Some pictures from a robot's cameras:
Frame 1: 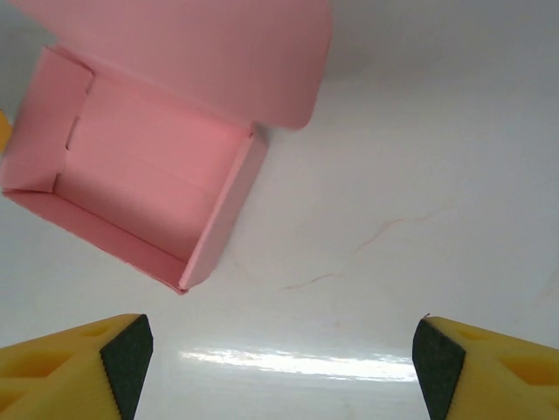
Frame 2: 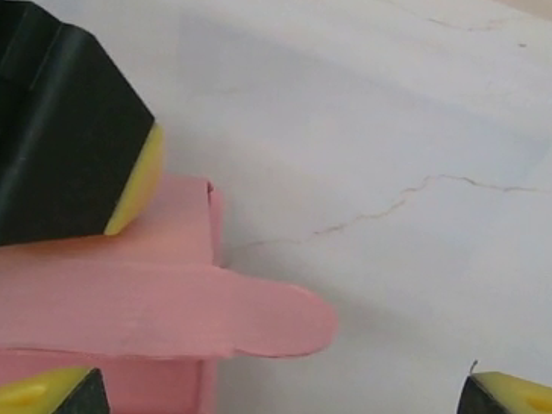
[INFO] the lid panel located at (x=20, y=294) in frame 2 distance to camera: 15.4 cm
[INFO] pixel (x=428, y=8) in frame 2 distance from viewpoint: 47.8 cm
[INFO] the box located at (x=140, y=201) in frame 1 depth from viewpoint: 25.8 cm
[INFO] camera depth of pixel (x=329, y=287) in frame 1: 23.5 cm
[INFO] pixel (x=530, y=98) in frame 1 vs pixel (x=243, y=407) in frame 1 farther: Pixel (x=243, y=407) in frame 1
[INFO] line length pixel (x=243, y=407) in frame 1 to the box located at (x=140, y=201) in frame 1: 17.2 cm
